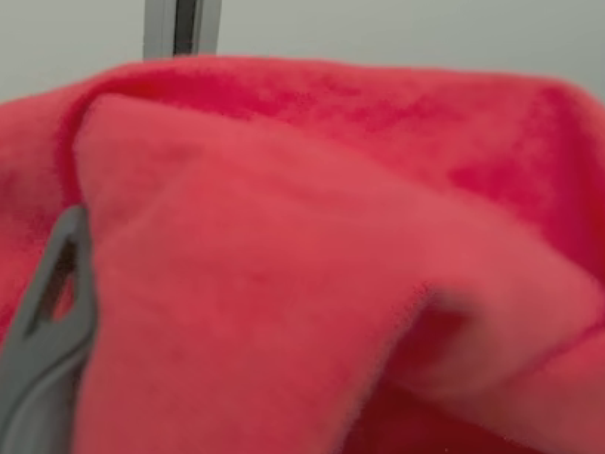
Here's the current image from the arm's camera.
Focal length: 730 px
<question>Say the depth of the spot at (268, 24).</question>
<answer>Approx. 28 inches.</answer>
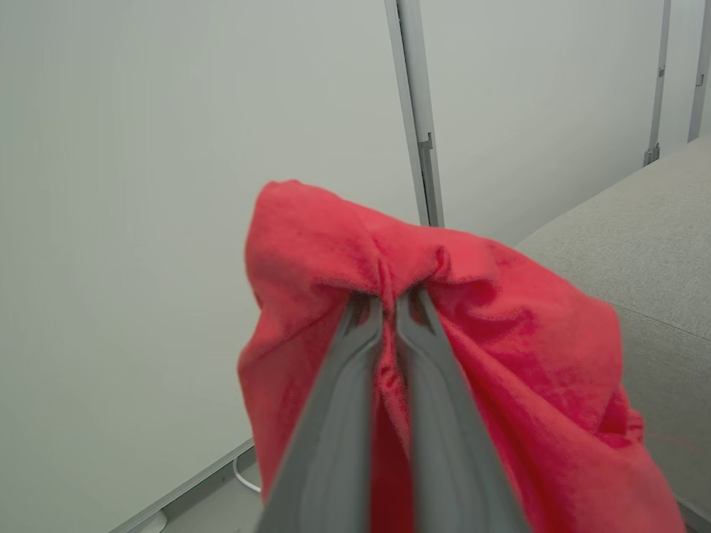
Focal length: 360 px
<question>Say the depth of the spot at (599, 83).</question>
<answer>Approx. 38 inches.</answer>
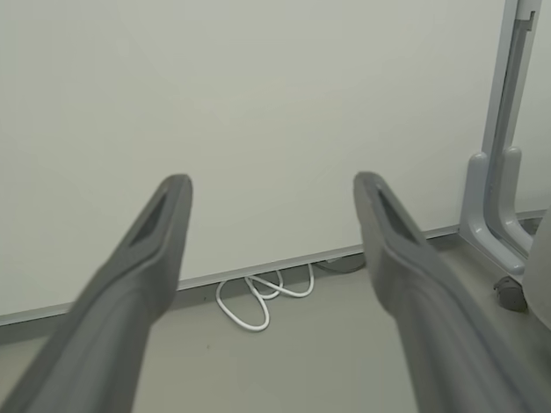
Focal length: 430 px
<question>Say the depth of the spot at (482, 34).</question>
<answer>Approx. 28 inches.</answer>
